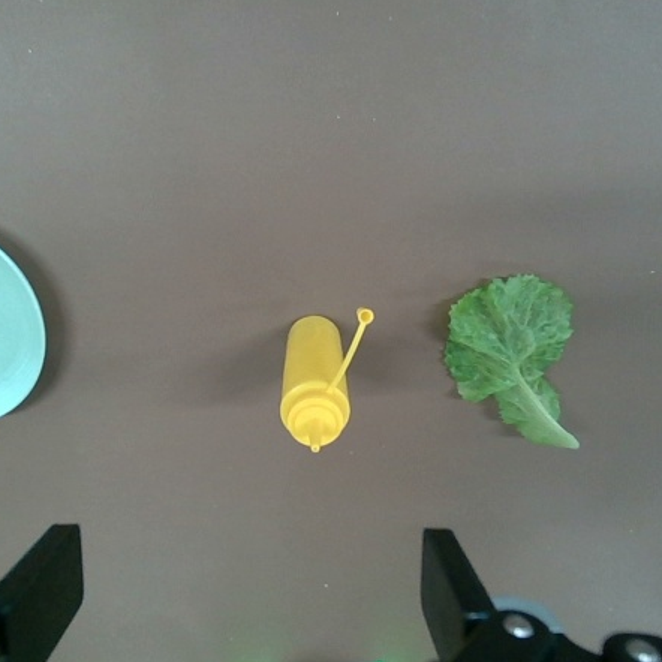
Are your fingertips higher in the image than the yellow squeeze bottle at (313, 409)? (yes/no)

No.

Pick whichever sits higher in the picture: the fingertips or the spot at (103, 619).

The fingertips are higher in the picture.

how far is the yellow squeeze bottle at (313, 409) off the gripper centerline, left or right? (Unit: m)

For the yellow squeeze bottle at (313, 409): 0.025 meters to the right.

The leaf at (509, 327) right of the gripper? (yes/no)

yes

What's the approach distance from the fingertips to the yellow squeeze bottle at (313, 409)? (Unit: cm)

21.6 centimeters ahead.

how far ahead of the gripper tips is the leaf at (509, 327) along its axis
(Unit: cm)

That'd be 33.5 centimeters.

